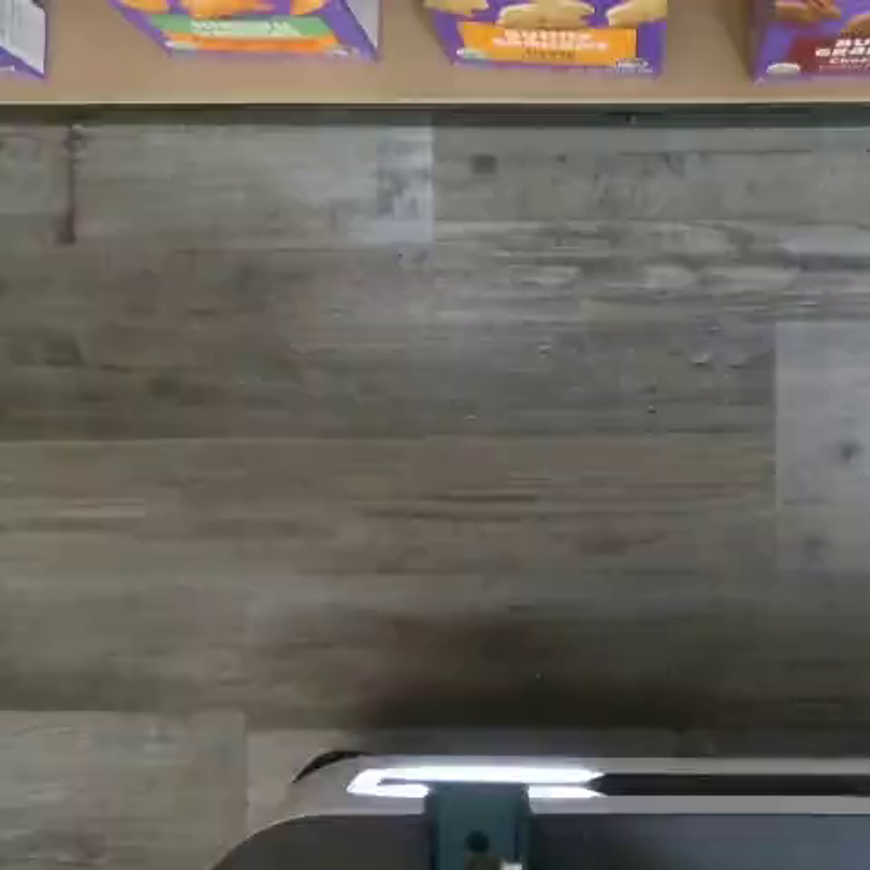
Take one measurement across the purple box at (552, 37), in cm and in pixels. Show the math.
Real size ≈ 13.9 cm
Edges: (439, 37), (666, 37)
Apparent size = 666 - 439 = 227 px
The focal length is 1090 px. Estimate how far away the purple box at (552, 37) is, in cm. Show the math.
Distance = focal length * real size / apparent size = 1090 * 13.9 / 227 = 66.7 cm
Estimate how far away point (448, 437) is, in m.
0.796
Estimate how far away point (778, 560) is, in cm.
79.2
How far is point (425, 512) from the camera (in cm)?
79.7
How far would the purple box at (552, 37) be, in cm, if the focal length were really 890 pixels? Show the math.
Distance = focal length * real size / apparent size = 890 * 13.9 / 227 = 54.5 cm
